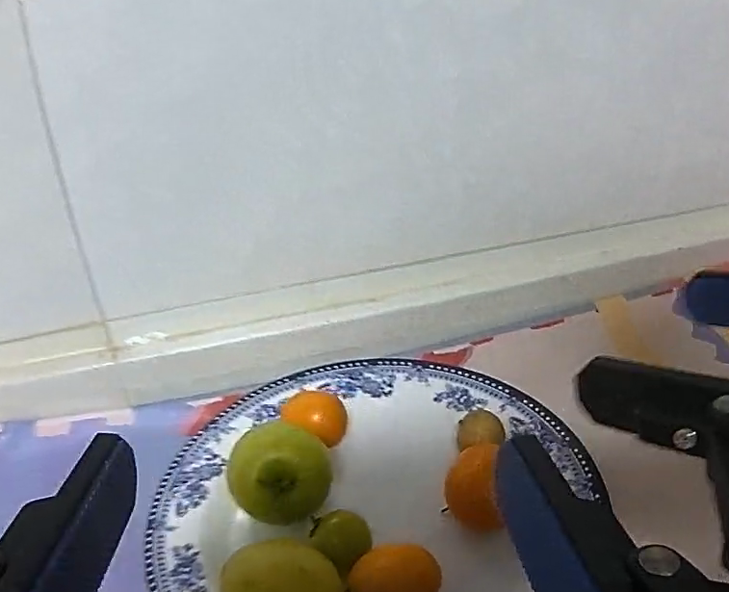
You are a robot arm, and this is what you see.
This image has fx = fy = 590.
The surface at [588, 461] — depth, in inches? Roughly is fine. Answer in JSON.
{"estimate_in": 11}
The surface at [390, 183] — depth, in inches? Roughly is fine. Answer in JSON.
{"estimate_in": 13}
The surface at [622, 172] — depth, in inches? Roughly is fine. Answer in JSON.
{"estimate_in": 14}
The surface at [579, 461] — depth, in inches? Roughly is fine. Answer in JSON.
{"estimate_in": 11}
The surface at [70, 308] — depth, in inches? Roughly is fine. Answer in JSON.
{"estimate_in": 12}
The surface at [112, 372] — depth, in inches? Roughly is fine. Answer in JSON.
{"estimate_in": 12}
